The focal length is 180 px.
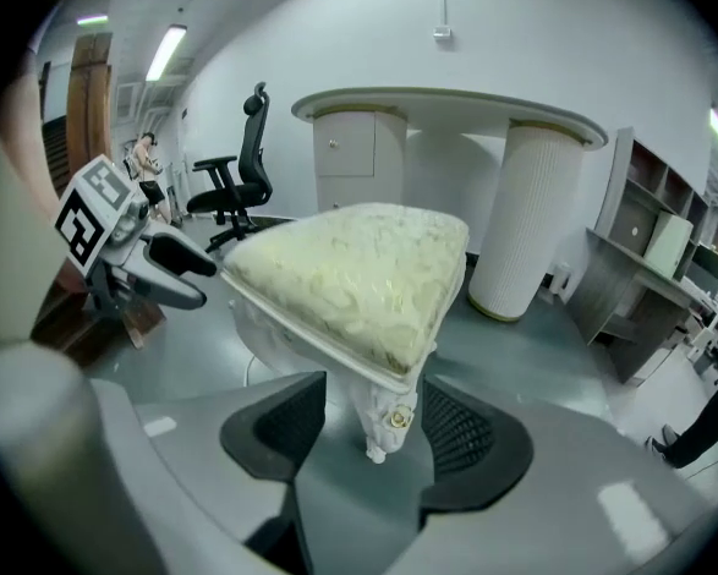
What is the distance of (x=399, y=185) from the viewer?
719mm

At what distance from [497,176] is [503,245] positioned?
1.689 feet

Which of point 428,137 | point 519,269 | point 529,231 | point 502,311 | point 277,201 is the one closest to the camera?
point 529,231

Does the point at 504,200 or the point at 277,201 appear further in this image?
the point at 277,201

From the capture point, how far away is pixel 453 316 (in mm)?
701

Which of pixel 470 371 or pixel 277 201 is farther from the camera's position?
pixel 277 201

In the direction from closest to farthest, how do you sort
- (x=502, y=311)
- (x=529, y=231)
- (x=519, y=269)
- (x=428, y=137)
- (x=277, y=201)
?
(x=529, y=231)
(x=519, y=269)
(x=502, y=311)
(x=428, y=137)
(x=277, y=201)

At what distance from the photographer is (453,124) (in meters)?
0.587

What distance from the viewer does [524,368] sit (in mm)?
464

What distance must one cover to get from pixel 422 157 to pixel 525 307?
93.0 centimetres

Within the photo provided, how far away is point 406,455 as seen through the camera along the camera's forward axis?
333 mm

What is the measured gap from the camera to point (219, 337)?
0.622 meters

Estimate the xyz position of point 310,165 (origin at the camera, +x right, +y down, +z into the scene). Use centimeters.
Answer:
(-38.2, -91.7, 123.7)

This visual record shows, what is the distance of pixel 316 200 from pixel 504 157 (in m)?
1.270

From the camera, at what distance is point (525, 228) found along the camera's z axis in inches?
18.03

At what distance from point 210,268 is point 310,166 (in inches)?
53.28

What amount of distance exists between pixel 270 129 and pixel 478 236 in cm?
181.3

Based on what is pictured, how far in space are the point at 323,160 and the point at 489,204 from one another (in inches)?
34.80

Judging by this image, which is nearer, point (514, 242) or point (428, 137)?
point (514, 242)

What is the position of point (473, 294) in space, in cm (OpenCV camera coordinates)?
(50.4, 3.1, 72.4)

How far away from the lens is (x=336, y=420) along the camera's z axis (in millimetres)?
410

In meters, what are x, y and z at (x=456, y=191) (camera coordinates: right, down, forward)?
(0.542, -0.542, 0.883)

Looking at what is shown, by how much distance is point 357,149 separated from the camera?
56.4 cm
